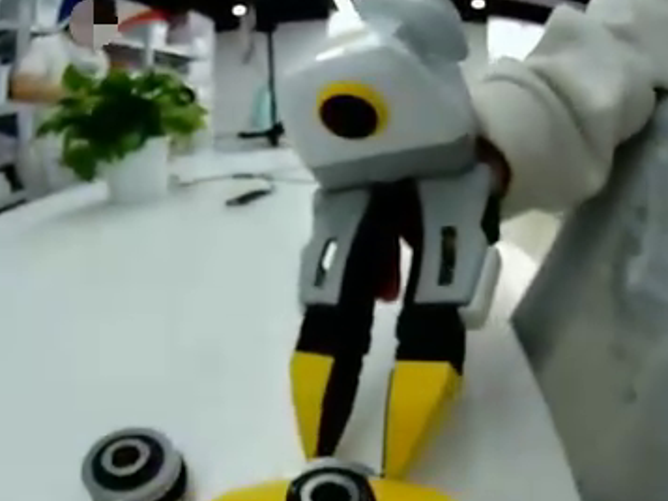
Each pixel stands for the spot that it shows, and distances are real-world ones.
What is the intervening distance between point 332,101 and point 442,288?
0.263 ft

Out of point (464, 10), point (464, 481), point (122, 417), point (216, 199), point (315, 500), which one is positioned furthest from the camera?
point (464, 10)

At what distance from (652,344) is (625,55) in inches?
7.47

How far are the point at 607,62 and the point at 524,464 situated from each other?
0.813 feet

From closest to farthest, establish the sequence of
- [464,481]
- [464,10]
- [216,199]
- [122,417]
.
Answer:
[464,481] → [122,417] → [216,199] → [464,10]

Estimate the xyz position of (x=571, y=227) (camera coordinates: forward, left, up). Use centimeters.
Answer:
(24.9, -16.9, 2.1)

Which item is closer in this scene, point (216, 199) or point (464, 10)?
point (216, 199)

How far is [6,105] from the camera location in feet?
5.196

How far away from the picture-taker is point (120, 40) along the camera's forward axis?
2717 mm

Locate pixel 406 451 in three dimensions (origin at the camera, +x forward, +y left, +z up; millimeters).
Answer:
(121, -25, -67)

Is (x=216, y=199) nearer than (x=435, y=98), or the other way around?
(x=435, y=98)

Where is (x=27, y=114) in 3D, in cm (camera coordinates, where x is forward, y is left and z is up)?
(171.1, 175.6, 85.3)

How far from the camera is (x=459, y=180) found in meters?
0.162

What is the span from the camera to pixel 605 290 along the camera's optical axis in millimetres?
214

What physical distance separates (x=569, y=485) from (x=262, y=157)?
58.08 inches

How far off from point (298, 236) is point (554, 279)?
0.291m

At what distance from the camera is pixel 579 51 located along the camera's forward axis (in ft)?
0.693

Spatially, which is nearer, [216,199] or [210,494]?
[210,494]

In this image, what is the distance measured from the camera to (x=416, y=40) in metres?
0.138

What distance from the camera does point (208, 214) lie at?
595 mm

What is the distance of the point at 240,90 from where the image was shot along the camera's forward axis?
4896 millimetres

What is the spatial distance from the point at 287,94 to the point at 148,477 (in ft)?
0.502

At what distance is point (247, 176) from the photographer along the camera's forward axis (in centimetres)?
89.0
